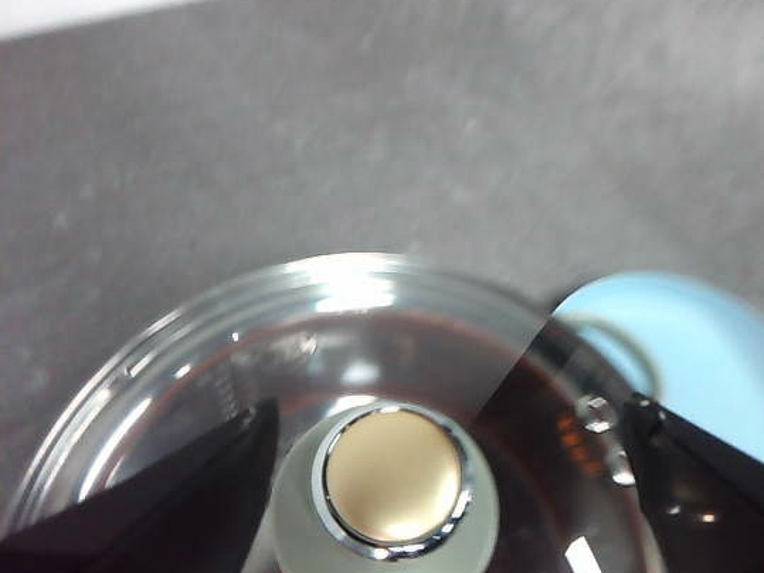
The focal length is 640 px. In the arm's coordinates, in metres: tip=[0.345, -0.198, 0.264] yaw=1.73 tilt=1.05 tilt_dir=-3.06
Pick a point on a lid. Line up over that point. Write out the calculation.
Lid: at (330, 335)
Going straight down, the gripper lands at: (425, 520)
Error right in the picture: about -0.039 m
Error up in the picture: about 0.110 m
Picture right, in the arm's axes = (cos(yaw), sin(yaw)) = (cos(1.73), sin(1.73)) = (-0.159, 0.987)
Picture up, in the arm's axes = (-sin(yaw), cos(yaw)) = (-0.987, -0.159)
Move = error right * picture right + error up * picture up = -0.039 * (-0.159, 0.987) + 0.110 * (-0.987, -0.159) = (-0.102, -0.056) m
Target = tip + move = (0.345, -0.198) + (-0.102, -0.056) = (0.243, -0.254) m
Length of the move = sqrt((-0.102)^2 + (-0.056)^2) = 0.116 m
Already lined up (within 0.02 m)? 0.116 >= 0.02, so no
